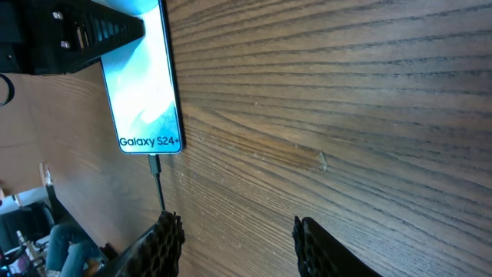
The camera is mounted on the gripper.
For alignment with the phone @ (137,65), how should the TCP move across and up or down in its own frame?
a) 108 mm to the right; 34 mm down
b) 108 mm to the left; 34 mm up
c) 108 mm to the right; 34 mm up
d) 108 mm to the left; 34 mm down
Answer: b) 108 mm to the left; 34 mm up
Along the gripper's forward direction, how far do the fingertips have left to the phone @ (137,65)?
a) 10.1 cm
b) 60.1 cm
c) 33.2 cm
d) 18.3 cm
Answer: d) 18.3 cm
